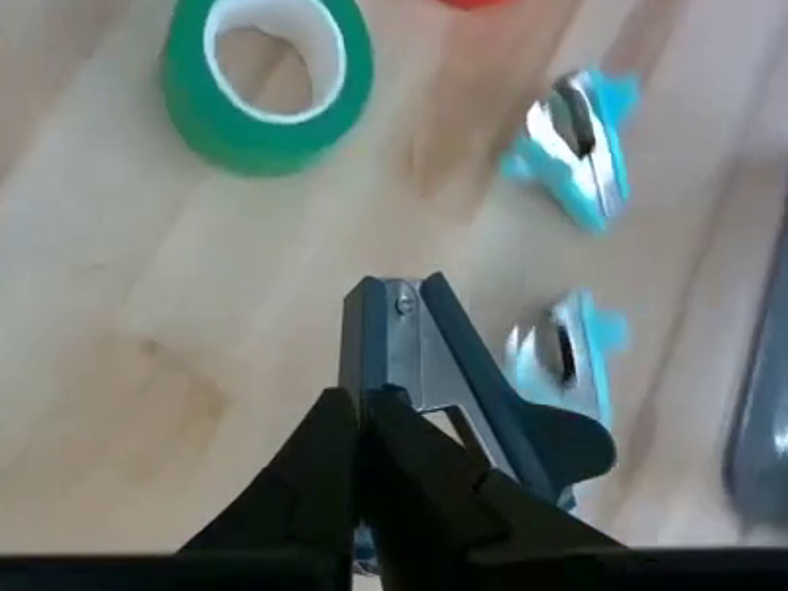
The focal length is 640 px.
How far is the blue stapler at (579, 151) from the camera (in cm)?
22.6
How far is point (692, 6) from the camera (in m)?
0.276
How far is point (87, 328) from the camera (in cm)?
18.8
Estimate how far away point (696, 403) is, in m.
0.261
